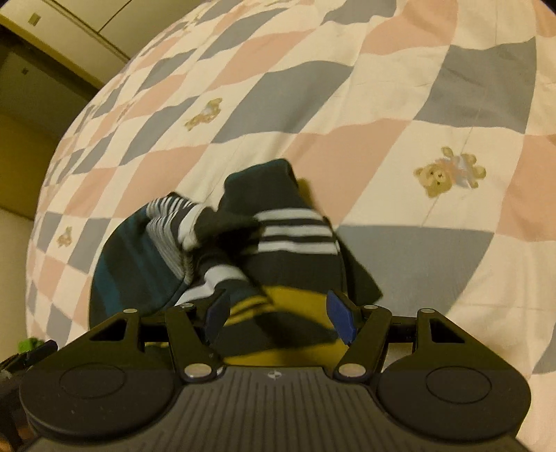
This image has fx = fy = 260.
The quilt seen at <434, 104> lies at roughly 21 cm from the camera.
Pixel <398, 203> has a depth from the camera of 20 cm.
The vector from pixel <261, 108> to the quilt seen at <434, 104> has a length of 21 cm.
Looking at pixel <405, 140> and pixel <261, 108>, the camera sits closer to pixel <405, 140>.
